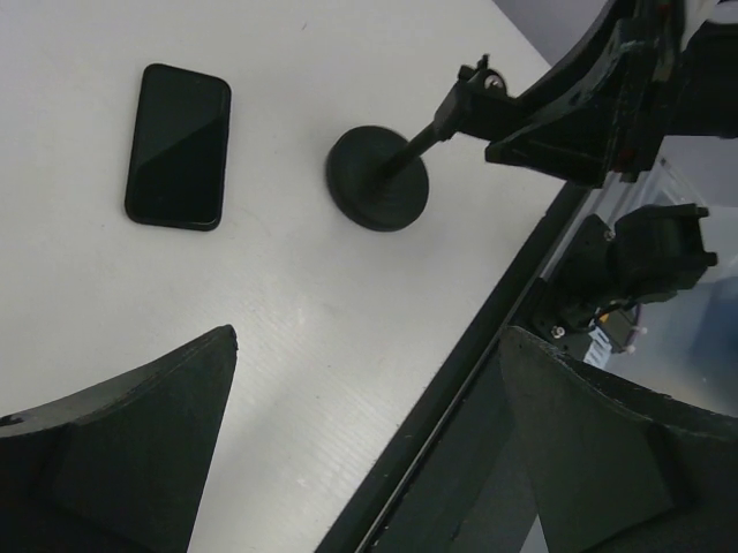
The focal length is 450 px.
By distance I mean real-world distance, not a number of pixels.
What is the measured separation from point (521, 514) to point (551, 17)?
25.32 inches

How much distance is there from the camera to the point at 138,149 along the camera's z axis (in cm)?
37.1

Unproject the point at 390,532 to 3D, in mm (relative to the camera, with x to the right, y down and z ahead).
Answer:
(16, 212, 382)

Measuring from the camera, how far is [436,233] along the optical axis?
48.3cm

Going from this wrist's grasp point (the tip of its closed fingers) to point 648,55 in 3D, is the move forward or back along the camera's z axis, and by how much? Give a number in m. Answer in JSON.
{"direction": "forward", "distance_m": 0.063}

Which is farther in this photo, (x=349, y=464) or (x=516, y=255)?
(x=516, y=255)

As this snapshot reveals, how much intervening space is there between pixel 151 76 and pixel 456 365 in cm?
38.7

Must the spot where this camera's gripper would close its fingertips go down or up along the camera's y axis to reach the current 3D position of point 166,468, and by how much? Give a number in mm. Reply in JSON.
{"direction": "down", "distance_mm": 24}

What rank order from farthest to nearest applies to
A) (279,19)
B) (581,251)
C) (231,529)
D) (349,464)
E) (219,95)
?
1. (581,251)
2. (279,19)
3. (219,95)
4. (349,464)
5. (231,529)

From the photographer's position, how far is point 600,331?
0.54 metres

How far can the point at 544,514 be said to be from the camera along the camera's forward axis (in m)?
0.11

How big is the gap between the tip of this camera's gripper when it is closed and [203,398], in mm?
54

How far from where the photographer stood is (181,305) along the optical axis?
362 mm

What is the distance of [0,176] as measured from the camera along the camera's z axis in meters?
0.33

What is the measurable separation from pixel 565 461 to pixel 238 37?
480mm

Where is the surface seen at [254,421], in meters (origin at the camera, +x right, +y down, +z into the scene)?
(-0.094, 0.110, 0.363)

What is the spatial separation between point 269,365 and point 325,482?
0.11m

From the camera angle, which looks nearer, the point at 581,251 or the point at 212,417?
the point at 212,417

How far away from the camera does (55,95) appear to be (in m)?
0.36

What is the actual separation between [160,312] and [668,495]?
358 mm

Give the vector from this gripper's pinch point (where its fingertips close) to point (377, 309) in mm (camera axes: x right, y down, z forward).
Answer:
(7, 7, 283)

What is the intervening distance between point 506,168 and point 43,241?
0.48m

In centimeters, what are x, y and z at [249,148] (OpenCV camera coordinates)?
(-11.4, -12.6, 42.0)

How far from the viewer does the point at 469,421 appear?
44.0 cm

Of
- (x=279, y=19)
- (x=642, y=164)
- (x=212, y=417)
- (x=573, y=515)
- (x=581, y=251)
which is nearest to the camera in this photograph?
(x=573, y=515)

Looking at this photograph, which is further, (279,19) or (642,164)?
(279,19)

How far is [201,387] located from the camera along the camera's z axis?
0.12 m
